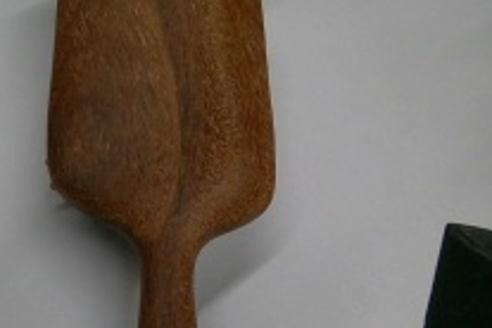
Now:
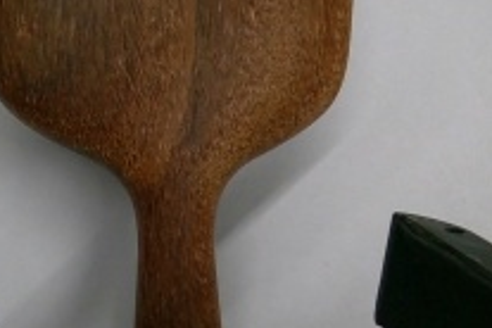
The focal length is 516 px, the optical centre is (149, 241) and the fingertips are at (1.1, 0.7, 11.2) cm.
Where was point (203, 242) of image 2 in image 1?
[186, 281]
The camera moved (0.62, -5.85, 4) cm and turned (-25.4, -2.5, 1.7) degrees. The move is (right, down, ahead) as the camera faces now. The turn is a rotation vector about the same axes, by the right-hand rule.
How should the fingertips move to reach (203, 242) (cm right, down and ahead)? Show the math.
Match in image 1: (186, 281)
Lens distortion: small
Corrected for the turn = (186, 281) rotated by (25.4, 2.5, -1.7) degrees = (210, 41)
Parallax in y = 41 - 242 = -201 px
Pixels from centre = 41 - 241 = -200 px
Depth = (focal length * move down - pixels from centre * move ahead) / parallax = (516 * (-5.85) - (-200) * 4) / (-201) = (-3018.6 - (-800)) / (-201) = -2218.6 / (-201) = 11.0 cm
Right of the camera = (x - centre x) * depth / focal length = (203 - 149) * 11.0 / 516 = 1.2 cm
Down from the camera = (y - centre y) * depth / focal length = (242 - 241) * 11.0 / 516 = 0.0 cm
Offset = (right, down, depth) - fingertips = (1.2, 0.0, 11.0) - (1.1, 0.7, 11.2) = (0.1, -0.7, -0.2) cm
Is that point where the fingertips would close? yes
